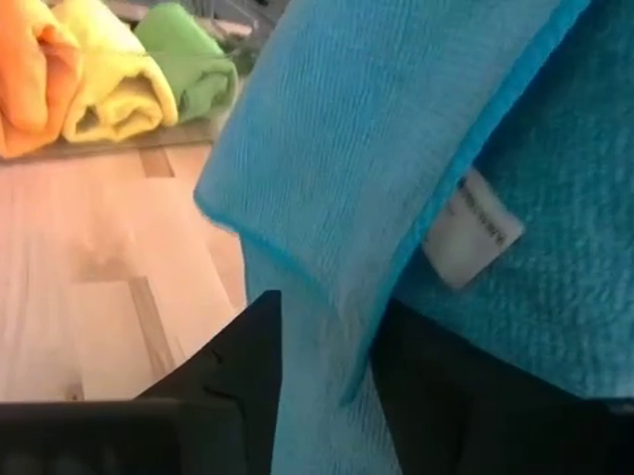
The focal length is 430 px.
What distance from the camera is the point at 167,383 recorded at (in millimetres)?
60

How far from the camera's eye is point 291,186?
0.371 ft

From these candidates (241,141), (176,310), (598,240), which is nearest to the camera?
(598,240)

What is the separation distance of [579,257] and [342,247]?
0.155ft

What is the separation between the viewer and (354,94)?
101 millimetres

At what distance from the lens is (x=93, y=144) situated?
323 mm

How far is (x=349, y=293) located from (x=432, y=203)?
0.028 meters

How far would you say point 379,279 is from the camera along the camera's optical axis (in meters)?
0.090

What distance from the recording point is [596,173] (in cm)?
7.9

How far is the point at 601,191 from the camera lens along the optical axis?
79 millimetres

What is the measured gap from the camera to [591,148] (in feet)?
0.258

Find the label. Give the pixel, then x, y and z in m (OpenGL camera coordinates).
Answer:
(470,227), at (0.032, 0.002, -0.091)

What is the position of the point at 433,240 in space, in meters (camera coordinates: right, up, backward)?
(0.026, -0.001, -0.097)

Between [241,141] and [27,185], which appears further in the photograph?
[27,185]

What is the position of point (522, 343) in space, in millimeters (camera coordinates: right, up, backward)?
(40, -21, -86)

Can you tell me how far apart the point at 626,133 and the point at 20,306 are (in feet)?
0.830

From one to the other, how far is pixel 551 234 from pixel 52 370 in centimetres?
21.3

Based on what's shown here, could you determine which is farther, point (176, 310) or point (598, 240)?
point (176, 310)
